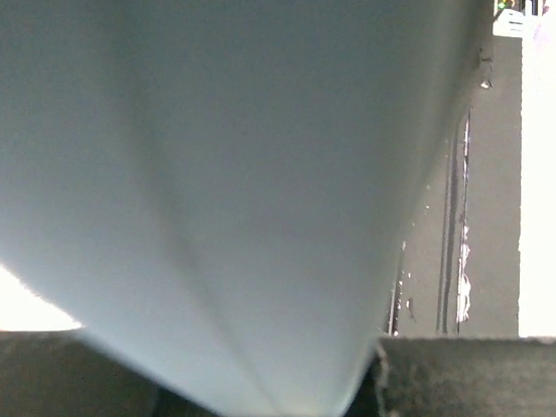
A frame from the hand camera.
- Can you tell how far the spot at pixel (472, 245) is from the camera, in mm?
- Approximately 391 mm
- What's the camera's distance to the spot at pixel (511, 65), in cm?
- Approximately 43.2 cm
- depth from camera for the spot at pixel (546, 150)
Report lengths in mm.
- Approximately 413 mm
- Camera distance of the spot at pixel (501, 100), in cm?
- Approximately 42.3 cm
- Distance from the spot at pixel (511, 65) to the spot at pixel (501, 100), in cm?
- Approximately 4.5 cm
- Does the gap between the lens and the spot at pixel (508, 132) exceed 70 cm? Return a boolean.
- False
